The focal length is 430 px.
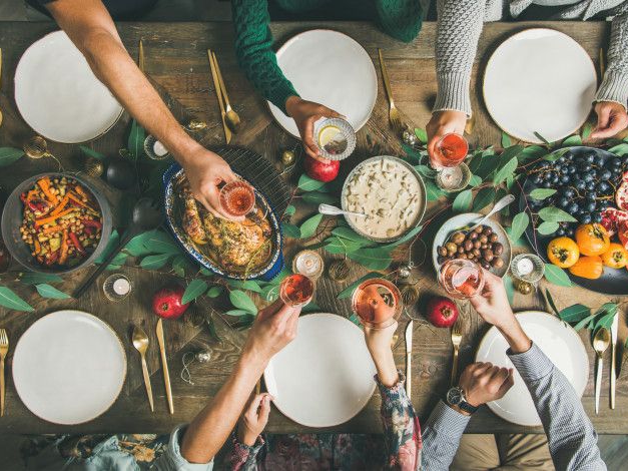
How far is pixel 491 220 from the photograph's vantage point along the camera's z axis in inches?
50.0

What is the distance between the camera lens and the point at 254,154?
46.8 inches

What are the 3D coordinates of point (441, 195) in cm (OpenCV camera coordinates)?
(39, -12, 133)

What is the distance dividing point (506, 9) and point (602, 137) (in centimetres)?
59

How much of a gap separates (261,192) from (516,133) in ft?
2.74

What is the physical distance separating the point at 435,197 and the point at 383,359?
50cm

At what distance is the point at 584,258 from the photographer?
129 centimetres

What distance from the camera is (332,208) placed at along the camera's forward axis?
4.09 ft

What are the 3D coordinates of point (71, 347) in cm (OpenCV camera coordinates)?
(-73, 34, 131)

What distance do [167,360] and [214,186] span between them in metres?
0.62

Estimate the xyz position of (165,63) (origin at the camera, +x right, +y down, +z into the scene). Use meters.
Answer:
(-0.47, -0.54, 1.37)

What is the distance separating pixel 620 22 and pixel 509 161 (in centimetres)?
58

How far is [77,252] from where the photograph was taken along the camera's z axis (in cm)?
123

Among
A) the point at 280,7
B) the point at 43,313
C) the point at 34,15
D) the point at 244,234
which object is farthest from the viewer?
the point at 34,15

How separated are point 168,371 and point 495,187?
1.14 m

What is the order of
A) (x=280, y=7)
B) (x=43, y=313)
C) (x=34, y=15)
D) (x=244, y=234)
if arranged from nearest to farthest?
(x=244, y=234)
(x=43, y=313)
(x=280, y=7)
(x=34, y=15)

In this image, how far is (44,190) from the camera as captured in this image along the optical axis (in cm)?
120

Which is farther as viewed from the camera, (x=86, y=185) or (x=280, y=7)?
(x=280, y=7)

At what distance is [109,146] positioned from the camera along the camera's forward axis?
1.35 m

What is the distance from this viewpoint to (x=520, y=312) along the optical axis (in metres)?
1.32

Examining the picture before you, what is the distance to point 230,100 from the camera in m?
1.38

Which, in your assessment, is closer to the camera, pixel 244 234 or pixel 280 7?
pixel 244 234

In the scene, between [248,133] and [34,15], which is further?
[34,15]
